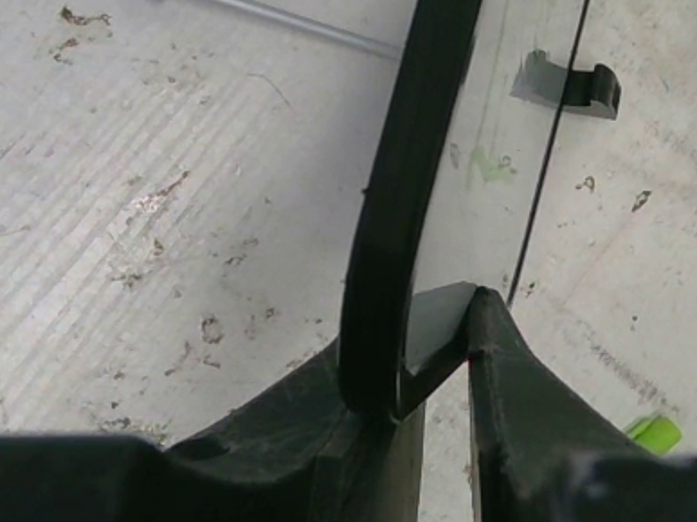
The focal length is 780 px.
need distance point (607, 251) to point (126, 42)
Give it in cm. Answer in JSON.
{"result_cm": 18.6}
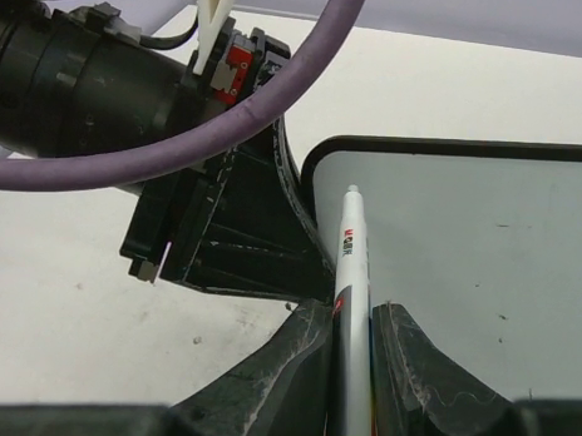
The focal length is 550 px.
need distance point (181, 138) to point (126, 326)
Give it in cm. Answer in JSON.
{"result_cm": 36.7}
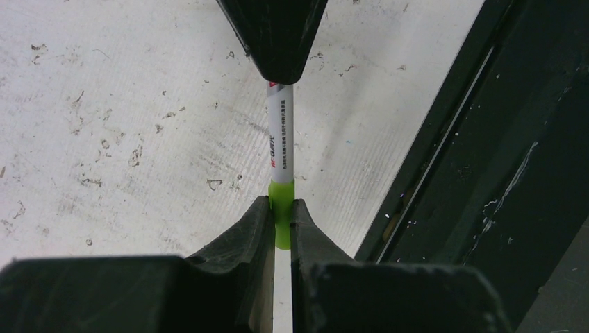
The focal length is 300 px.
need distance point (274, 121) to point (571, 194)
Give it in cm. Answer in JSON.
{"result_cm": 28.5}
